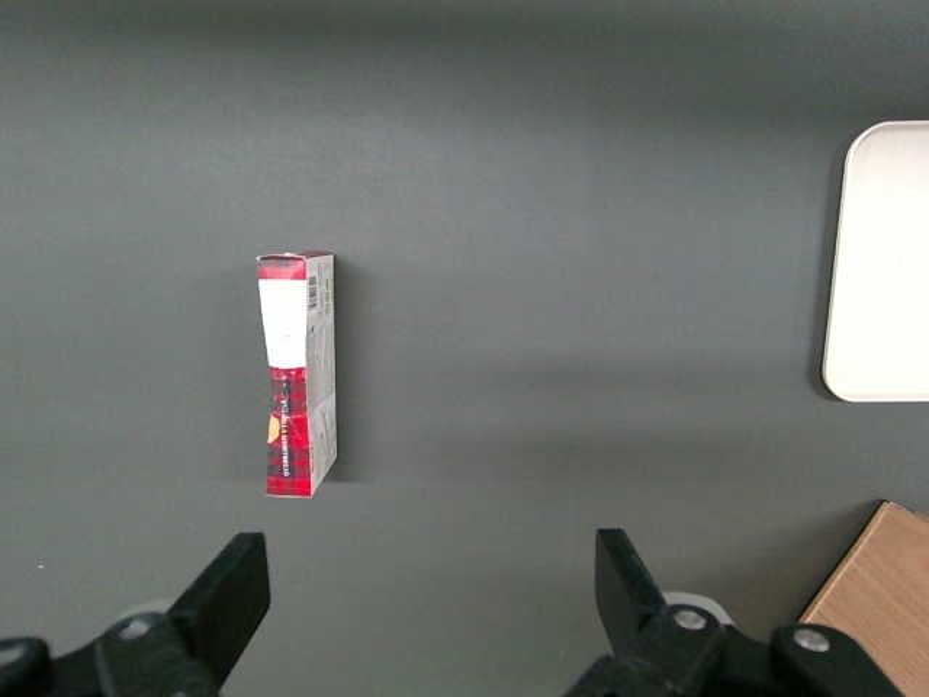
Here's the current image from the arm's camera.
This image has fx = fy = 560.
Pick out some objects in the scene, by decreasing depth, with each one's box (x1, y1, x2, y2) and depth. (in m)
1. white tray: [823, 122, 929, 402]; 0.540 m
2. brown wooden block: [800, 502, 929, 697]; 0.540 m
3. red and white box: [257, 251, 337, 498]; 0.428 m

